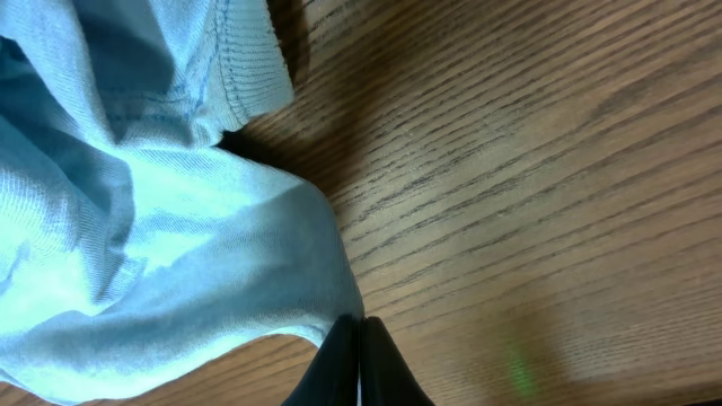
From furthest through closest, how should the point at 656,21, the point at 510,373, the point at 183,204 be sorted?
the point at 510,373, the point at 183,204, the point at 656,21

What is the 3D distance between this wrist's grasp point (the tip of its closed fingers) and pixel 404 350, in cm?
9.7

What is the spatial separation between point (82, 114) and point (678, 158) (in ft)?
0.573

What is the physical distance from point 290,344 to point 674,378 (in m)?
0.195

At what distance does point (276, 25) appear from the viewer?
9.8 centimetres

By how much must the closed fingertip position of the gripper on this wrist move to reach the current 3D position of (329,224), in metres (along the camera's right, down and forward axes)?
(-0.009, -0.027, 0.030)

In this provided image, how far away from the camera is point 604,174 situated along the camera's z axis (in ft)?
0.390

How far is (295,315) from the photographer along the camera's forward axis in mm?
121

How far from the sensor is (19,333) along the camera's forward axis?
15.3cm

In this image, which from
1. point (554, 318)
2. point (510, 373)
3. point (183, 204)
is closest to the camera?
point (183, 204)

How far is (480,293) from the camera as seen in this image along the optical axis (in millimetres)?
154

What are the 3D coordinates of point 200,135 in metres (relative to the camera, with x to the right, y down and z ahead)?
(-0.046, -0.019, 0.106)

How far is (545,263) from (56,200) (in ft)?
0.549

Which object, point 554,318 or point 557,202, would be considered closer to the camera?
point 557,202

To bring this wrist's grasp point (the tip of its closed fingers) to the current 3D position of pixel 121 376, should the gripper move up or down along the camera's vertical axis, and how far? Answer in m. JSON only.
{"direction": "down", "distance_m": 0.036}

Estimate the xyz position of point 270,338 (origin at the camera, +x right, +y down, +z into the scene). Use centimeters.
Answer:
(-4.3, 6.7, 17.9)

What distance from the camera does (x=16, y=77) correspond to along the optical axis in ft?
0.333

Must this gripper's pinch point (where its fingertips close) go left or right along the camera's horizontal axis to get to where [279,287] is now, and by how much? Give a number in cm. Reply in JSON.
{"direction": "left", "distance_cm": 2.7}

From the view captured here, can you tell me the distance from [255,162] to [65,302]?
9.9 centimetres

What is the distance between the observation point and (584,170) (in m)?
0.118

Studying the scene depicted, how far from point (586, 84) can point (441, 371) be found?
152 mm

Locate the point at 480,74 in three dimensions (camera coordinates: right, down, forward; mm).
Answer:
(34, -36, 102)

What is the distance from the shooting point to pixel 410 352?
7.13 inches

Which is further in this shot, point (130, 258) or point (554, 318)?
point (554, 318)

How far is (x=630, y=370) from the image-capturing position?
0.599ft

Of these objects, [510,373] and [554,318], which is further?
[510,373]

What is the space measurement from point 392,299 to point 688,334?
0.136 metres
